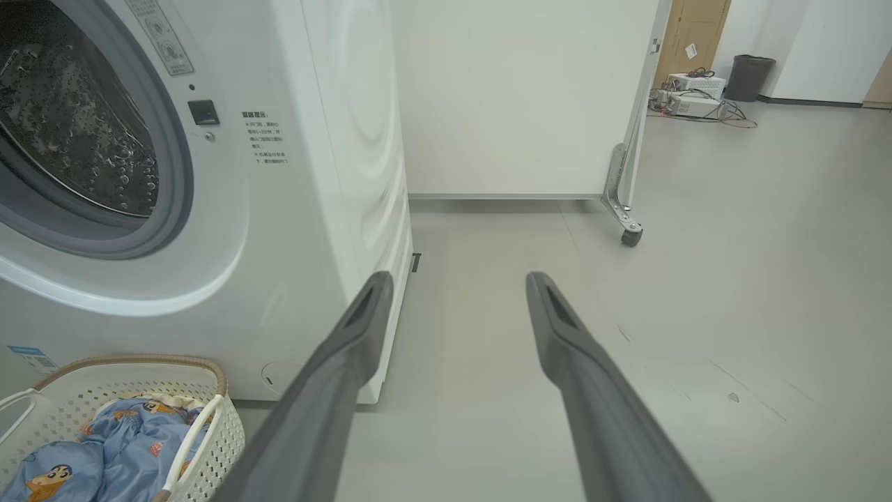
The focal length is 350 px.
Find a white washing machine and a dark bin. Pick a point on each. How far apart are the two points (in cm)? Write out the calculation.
White washing machine: pixel (205, 206), depth ≈ 36.7 cm
Dark bin: pixel (750, 68), depth ≈ 233.1 cm
Difference in the image plane ≈ 279.3 cm
Depth difference = 233.1 − 36.7 = 196.4 cm
Distance = √(difference in the image plane² + depth difference²) = √(279.3² + 196.4²) = 341.4 cm
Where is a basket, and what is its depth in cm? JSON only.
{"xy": [97, 378], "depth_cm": 49.8}
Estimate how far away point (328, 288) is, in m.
0.41
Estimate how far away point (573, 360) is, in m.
0.08
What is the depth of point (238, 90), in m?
0.28
